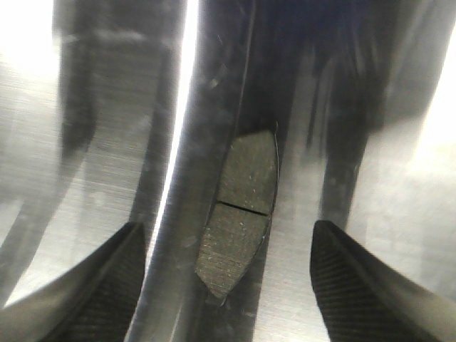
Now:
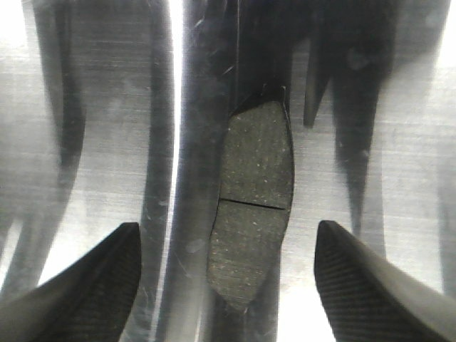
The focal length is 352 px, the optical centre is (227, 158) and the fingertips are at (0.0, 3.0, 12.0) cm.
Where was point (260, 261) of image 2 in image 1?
[241, 256]
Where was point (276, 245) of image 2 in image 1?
[256, 244]
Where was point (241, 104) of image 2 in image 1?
[242, 130]
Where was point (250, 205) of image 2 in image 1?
[239, 209]
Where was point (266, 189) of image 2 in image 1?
[253, 197]
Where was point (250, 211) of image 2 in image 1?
[239, 213]
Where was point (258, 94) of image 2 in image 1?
[256, 125]
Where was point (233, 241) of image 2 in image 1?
[222, 236]
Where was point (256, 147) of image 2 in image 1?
[250, 164]
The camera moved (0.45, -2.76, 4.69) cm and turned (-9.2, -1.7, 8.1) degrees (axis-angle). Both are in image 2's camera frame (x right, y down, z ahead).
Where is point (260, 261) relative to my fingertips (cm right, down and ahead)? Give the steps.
Match in image 1: (241, 256)
Lens distortion: small
With the camera's turn undone = (241, 256) rotated by (9.2, 1.7, -8.1) degrees = (260, 194)
Shift in y = 194 - 261 = -67 px
Pixels from centre = 194 - 158 = 36 px
Depth = (focal length × move down - pixels from centre × move ahead) / shift = (352 × (-2.76) - 36 × 4.69) / (-67) = (-971.52 - 168.84) / (-67) = -1140.36 / (-67) = 17.0 cm
Right of the camera = (x - centre x) × depth / focal length = (260 - 227) × 17.0 / 352 = 1.6 cm
Down from the camera = (y - centre y) × depth / focal length = (261 - 158) × 17.0 / 352 = 5.0 cm
From the fingertips = (right, down, depth) - fingertips = (1.6, 5.0, 17.0) - (0.0, 3.0, 12.0) = (1.6, 2.0, 5.0) cm
Is that point where the fingertips would close? no
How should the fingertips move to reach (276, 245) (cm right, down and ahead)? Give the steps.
Match in image 1: (256, 244)
Lens distortion: small
With the camera's turn undone = (256, 244) rotated by (9.2, 1.7, -8.1) degrees = (273, 181)
Shift in y = 181 - 245 = -64 px
Pixels from centre = 181 - 158 = 23 px
Depth = (focal length × move down - pixels from centre × move ahead) / shift = (352 × (-2.76) - 23 × 4.69) / (-64) = (-971.52 - 107.87) / (-64) = -1079.39 / (-64) = 16.9 cm
Right of the camera = (x - centre x) × depth / focal length = (276 - 227) × 16.9 / 352 = 2.4 cm
Down from the camera = (y - centre y) × depth / focal length = (245 - 158) × 16.9 / 352 = 4.2 cm
From the fingertips = (right, down, depth) - fingertips = (2.4, 4.2, 16.9) - (0.0, 3.0, 12.0) = (2.4, 1.2, 4.9) cm
Is that point where the fingertips would close? no
